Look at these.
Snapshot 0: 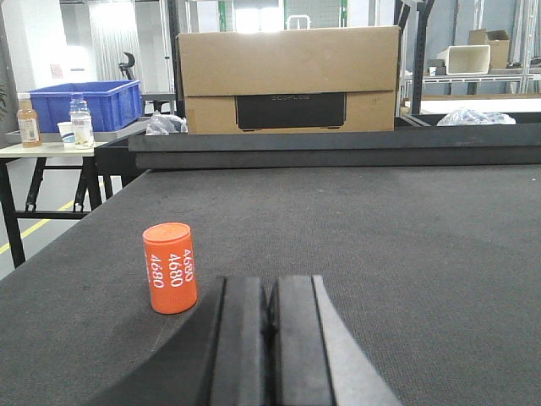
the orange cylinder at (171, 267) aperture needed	42 millimeters
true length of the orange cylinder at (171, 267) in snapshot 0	88 millimeters
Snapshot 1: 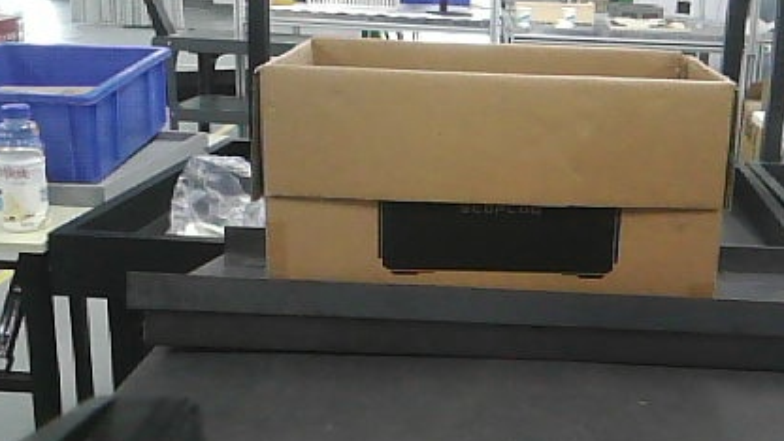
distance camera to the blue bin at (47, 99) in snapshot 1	1452 millimeters
